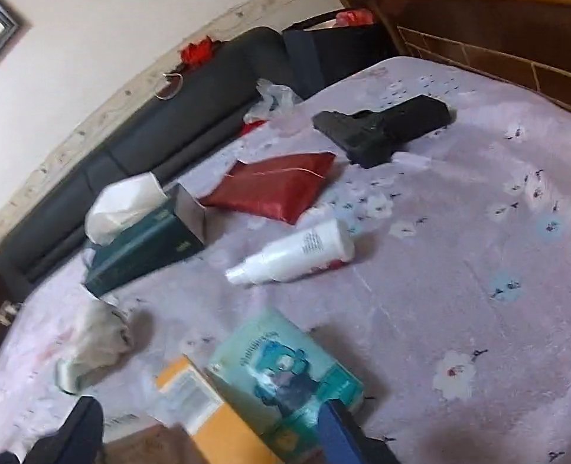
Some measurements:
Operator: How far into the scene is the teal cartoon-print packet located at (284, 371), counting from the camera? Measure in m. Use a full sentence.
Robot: The z-distance from the camera to the teal cartoon-print packet located at (284, 371) is 0.169 metres.
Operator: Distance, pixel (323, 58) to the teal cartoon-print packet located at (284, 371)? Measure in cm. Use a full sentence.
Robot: A straight line from pixel (323, 58) to the teal cartoon-print packet located at (284, 371) would be 104.6 centimetres long.
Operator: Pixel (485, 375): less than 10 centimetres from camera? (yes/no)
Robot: No.
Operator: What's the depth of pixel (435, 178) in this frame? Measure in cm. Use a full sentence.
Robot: Relative to the camera, pixel (435, 178) sits at a depth of 26.9 centimetres.
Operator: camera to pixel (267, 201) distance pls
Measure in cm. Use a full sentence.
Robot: From the viewpoint of this photo, pixel (267, 201) is 34.5 centimetres away.
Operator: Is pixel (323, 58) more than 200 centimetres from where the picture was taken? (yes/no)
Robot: No.
